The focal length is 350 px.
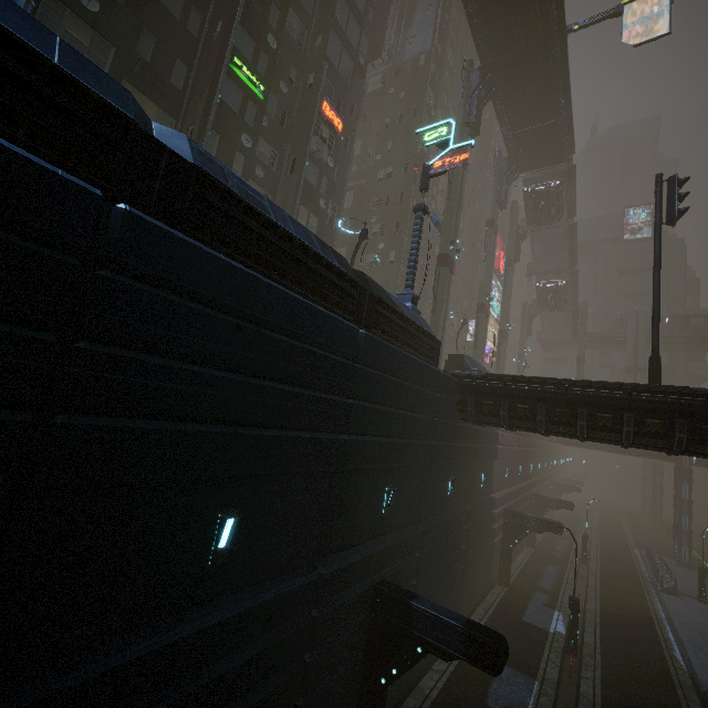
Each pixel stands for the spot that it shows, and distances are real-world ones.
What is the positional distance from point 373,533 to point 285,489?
4463 millimetres

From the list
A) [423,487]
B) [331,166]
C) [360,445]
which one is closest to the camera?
[360,445]

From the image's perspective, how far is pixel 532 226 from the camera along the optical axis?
1628 inches

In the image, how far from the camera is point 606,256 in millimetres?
66562

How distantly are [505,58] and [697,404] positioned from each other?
1138 inches

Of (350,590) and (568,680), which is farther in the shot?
(568,680)

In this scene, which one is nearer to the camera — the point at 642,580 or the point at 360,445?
the point at 360,445

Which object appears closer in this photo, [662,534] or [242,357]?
[242,357]

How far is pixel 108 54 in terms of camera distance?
42.6ft

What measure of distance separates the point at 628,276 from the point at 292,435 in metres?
77.8

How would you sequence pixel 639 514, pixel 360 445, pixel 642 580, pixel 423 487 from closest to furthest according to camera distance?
pixel 360 445 < pixel 423 487 < pixel 642 580 < pixel 639 514

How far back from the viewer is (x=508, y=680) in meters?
14.6

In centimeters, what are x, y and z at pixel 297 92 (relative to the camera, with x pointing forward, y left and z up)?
(2261, 364, 1671)

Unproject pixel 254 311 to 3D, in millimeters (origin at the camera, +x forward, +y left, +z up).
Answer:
(6473, 1810, 779)

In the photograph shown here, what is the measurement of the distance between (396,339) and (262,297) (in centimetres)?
652

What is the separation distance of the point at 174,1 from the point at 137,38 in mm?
3260

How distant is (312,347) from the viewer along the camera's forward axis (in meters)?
7.88

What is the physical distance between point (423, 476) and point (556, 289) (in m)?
43.8

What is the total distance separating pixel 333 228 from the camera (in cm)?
2627

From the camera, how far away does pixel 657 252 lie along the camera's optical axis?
15453mm

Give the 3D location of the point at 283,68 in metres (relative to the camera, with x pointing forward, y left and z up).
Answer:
(21.62, 4.29, 17.47)

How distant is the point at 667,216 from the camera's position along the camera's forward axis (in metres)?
15.5

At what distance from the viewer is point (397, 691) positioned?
41.0 feet
